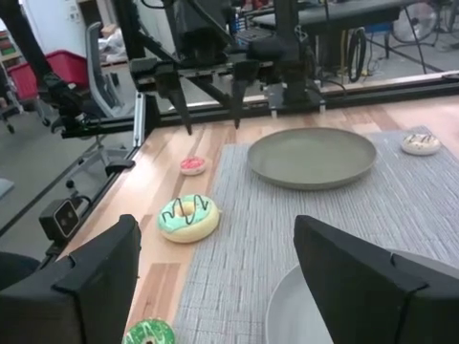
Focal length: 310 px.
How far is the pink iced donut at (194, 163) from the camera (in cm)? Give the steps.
True size ≈ 4.4 cm
Edges: (181, 166), (205, 166)
Size in pixels = 205 - 181 = 24 px
Distance from the camera = focal length * true size / size in pixels = 310 * 4.4 / 24 = 56.8 cm
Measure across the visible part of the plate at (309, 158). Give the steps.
True size ≈ 19.0 cm
Edges: (248, 159), (375, 159)
Size in pixels = 375 - 248 = 127 px
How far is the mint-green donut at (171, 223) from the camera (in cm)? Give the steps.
True size ≈ 7.7 cm
Edges: (157, 221), (211, 201)
Size in pixels = sqrt((211 - 157)^2 + (221 - 201)^2) = 58 px
Distance from the camera = focal length * true size / size in pixels = 310 * 7.7 / 58 = 41.2 cm
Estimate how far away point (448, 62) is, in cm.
321.9
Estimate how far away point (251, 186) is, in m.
0.488
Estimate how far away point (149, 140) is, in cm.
74.5
